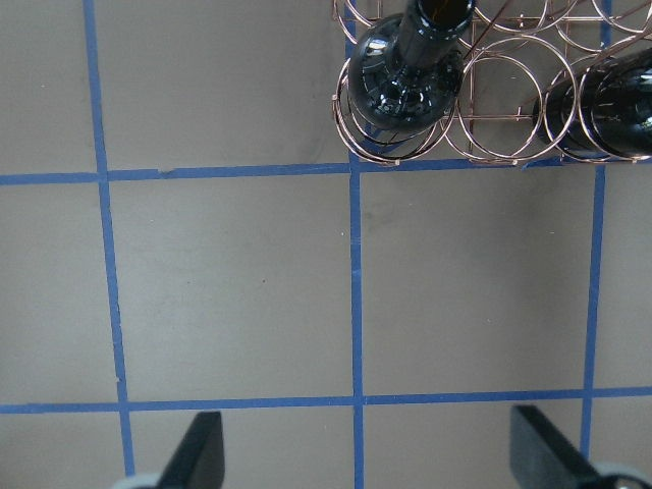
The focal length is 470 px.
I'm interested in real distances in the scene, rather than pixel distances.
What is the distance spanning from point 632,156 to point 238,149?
32.6cm

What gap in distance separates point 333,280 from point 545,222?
21.5cm

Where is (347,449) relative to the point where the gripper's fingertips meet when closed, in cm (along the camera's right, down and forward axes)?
(0.6, 16.1, 33.8)

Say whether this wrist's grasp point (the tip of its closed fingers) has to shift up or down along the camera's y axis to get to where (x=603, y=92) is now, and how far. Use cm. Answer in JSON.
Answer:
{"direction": "up", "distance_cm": 16.2}

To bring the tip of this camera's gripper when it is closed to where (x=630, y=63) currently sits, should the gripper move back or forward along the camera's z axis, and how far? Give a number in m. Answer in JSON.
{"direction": "forward", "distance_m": 0.149}

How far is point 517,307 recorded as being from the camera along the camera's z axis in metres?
0.473

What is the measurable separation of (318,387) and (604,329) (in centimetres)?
29.7

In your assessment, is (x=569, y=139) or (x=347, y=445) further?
(x=347, y=445)

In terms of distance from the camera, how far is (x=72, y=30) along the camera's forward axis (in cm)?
43.6

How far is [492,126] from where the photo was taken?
44.8cm

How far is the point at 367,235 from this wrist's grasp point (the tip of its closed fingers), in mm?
312

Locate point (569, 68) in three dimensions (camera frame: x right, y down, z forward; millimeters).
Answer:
(176, -128, 347)

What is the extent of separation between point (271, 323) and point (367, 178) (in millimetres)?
174

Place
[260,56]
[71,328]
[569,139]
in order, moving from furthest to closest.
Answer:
[71,328] > [260,56] > [569,139]

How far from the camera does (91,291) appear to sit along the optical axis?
18.63 inches

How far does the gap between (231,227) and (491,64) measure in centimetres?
29.2

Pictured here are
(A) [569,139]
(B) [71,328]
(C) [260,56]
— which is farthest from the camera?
(B) [71,328]

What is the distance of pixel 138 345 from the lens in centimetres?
48.2

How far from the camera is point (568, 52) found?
437mm

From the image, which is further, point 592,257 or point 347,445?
point 347,445

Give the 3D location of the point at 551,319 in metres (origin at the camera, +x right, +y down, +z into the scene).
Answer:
(0.222, 0.079, 0.475)

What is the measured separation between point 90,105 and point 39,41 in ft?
0.242

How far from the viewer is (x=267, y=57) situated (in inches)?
17.31

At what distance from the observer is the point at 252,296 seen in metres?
0.474

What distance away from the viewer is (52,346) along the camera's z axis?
482 millimetres

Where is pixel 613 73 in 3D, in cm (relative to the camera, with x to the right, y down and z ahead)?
(19.0, -11.3, 31.6)
